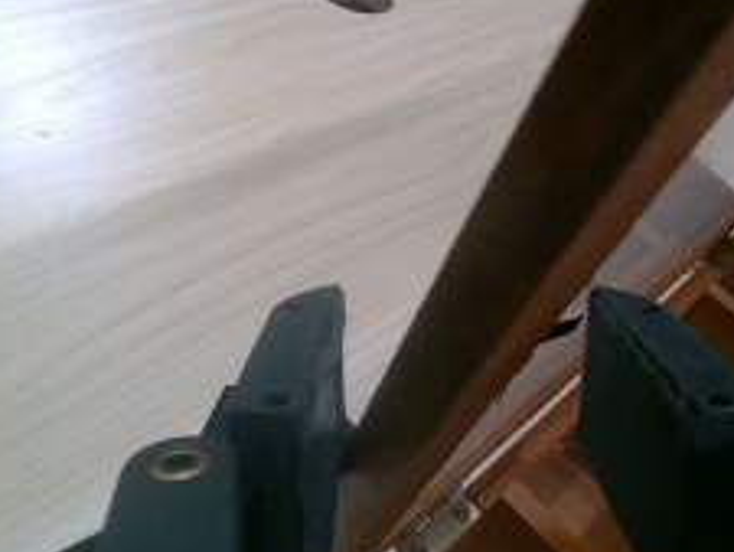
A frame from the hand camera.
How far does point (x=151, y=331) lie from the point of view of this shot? 24.9 cm
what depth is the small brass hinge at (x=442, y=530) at 17.0 cm
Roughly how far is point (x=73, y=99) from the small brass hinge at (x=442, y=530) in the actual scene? 25.2 cm
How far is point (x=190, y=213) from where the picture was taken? 29.0 cm
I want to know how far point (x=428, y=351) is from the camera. 7.1 cm
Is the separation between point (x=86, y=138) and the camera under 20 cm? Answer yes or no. no
